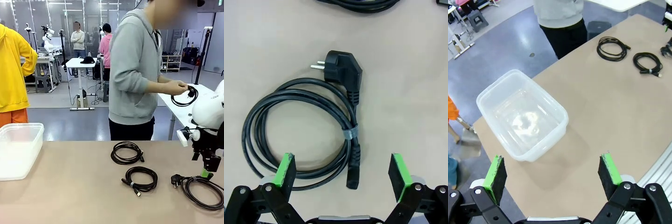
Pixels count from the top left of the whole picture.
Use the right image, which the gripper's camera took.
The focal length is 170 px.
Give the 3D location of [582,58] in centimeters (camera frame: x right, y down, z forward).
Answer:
(10.8, -25.3, 76.7)

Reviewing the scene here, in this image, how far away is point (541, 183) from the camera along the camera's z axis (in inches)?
20.16

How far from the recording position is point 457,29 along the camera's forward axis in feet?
11.832

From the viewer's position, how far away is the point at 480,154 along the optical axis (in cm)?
162.7

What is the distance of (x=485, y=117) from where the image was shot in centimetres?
53.9

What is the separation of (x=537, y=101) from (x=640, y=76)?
0.450m

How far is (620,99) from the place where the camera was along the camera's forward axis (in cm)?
62.0

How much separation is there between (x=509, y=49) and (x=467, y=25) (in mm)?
2298

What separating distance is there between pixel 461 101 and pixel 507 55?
97.0 cm

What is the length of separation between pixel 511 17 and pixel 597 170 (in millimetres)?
3612

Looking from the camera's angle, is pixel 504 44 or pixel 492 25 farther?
pixel 492 25

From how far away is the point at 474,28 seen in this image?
3111 millimetres

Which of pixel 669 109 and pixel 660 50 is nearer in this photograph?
pixel 669 109

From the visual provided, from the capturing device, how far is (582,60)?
0.760 m

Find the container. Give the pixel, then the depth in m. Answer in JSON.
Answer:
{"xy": [560, 109], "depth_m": 0.506}

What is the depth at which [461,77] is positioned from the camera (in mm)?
2391

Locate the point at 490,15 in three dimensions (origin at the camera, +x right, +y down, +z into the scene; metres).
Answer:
(-1.702, -2.410, 3.483)

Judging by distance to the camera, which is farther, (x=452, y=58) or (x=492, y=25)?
(x=492, y=25)
